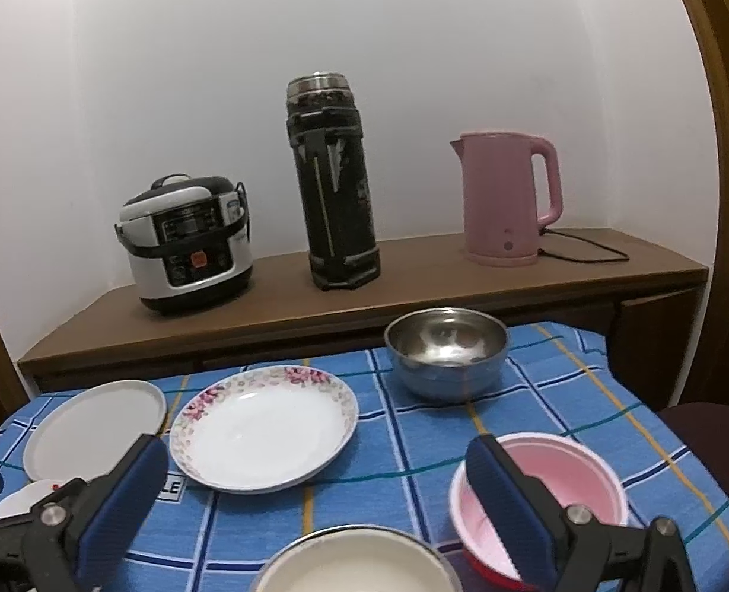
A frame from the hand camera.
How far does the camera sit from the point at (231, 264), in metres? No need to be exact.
Roughly 0.54 metres.
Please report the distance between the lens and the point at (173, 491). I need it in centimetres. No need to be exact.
Roughly 24 centimetres.
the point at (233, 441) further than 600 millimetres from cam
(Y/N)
N.
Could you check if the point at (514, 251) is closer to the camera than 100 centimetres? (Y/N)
Y.
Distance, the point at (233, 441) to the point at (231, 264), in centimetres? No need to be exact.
Roughly 31 centimetres.
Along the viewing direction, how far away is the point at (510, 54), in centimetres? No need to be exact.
Roughly 73 centimetres.
